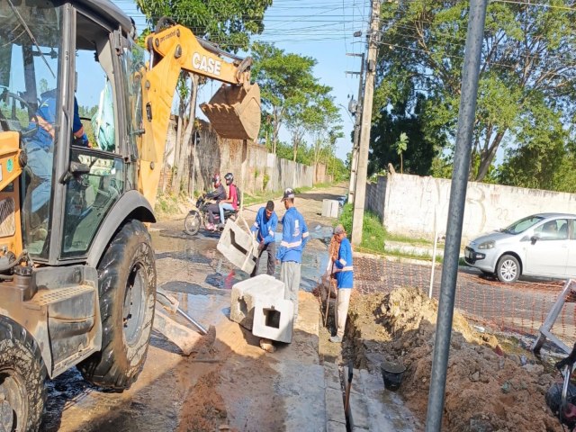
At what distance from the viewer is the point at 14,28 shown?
301 centimetres

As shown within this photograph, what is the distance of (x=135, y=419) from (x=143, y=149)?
229 cm

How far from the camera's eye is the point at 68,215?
3258 millimetres

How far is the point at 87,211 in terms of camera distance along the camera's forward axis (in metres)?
3.54

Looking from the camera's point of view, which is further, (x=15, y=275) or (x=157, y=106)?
(x=157, y=106)

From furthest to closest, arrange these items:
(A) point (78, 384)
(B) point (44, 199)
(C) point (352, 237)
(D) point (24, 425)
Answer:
1. (C) point (352, 237)
2. (A) point (78, 384)
3. (B) point (44, 199)
4. (D) point (24, 425)

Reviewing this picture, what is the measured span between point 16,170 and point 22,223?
373 millimetres

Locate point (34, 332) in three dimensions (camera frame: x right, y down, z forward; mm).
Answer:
(-1351, 621, 2699)

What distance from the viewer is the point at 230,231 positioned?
827 cm

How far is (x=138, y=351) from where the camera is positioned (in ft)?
13.8

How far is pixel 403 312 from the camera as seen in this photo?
8.24 metres

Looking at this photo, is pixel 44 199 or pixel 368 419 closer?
pixel 44 199

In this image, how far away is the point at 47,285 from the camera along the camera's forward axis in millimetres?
2930

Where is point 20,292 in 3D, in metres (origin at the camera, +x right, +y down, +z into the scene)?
(-1.40, 0.40, 2.65)

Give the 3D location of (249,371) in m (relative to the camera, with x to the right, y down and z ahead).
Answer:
(-0.41, 1.66, 5.41)

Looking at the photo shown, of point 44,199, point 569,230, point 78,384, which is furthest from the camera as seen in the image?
point 569,230

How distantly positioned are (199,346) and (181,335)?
24 cm

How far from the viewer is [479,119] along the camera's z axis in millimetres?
20984

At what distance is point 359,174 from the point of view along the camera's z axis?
50.9 feet

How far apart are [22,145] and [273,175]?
33.7m

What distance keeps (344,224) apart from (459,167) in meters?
17.1

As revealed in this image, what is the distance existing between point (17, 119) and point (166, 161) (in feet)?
54.0

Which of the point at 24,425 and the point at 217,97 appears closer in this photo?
the point at 24,425
